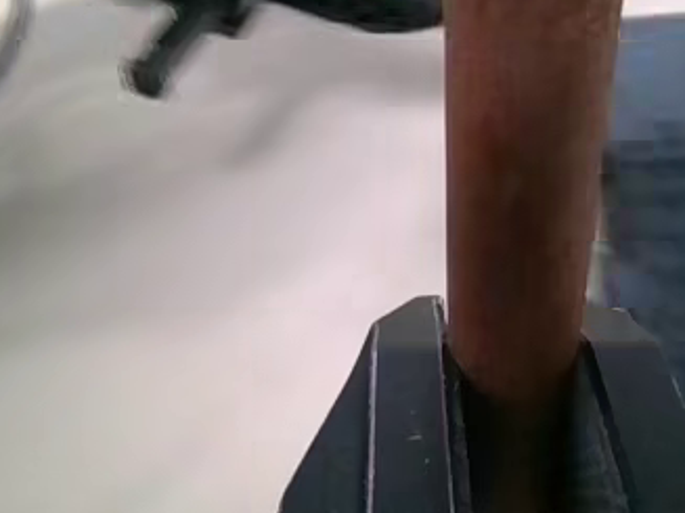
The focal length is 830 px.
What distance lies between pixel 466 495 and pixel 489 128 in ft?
0.094

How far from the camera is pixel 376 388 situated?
73 mm

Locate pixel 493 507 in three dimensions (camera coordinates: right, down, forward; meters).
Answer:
(0.015, 0.025, 0.081)

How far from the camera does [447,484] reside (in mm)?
62

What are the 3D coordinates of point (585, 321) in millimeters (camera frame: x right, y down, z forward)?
(24, 6, 80)

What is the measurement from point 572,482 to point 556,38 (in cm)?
3.9

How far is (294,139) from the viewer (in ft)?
1.118

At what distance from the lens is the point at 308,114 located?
349 mm

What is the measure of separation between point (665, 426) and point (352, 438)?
0.084 ft

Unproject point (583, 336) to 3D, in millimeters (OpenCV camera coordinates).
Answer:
(23, 8, 77)

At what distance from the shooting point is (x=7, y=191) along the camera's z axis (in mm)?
349

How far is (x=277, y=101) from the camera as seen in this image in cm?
35.6

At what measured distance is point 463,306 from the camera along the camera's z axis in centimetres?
7.3

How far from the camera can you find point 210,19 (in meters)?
0.283

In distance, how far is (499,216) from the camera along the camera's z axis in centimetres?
6.7
